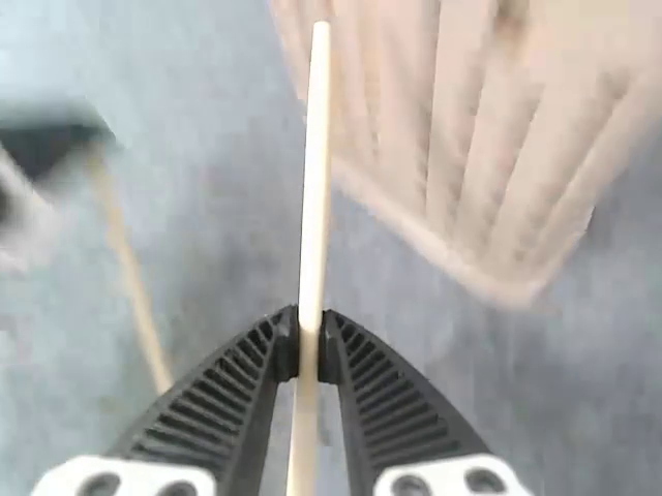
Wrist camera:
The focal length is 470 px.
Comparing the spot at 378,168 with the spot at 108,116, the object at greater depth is the spot at 108,116.
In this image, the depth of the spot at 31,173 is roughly 6 in.
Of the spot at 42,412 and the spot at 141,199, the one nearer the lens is the spot at 42,412.
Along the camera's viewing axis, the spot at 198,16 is 13 in out.
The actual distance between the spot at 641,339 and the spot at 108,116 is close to 13 in.
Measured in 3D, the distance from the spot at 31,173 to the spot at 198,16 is 9 in.
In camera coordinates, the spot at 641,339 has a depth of 8 in.
